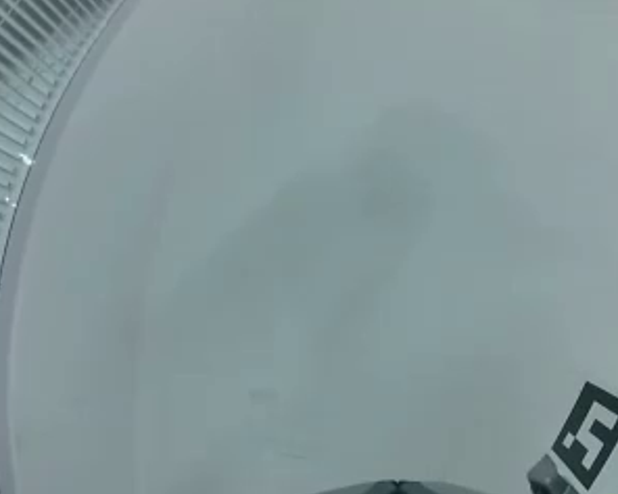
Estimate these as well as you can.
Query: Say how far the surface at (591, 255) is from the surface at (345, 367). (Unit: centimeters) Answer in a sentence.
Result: The vector from the surface at (591, 255) to the surface at (345, 367) has a length of 48.2 centimeters.
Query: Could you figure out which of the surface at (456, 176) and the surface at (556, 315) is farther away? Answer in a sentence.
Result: Between the surface at (456, 176) and the surface at (556, 315), the greater distance from the camera belongs to the surface at (456, 176).
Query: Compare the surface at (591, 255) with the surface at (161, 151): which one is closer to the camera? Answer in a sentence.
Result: Between the surface at (591, 255) and the surface at (161, 151), the one closer to the camera is the surface at (591, 255).
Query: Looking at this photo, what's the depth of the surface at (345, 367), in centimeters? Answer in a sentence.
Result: The distance between the lens and the surface at (345, 367) is 50.3 centimeters.
